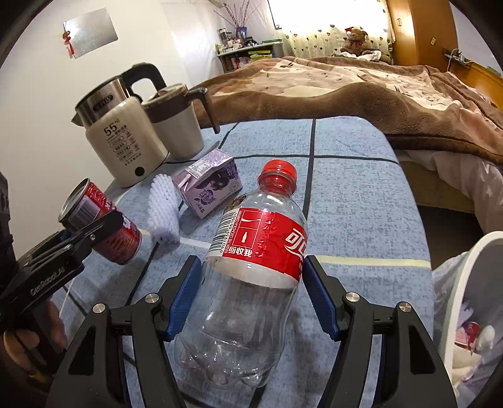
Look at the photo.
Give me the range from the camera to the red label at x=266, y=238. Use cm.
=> 9.9 cm
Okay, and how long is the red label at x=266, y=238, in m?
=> 0.052 m
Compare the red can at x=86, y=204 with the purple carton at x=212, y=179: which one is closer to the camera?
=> the red can
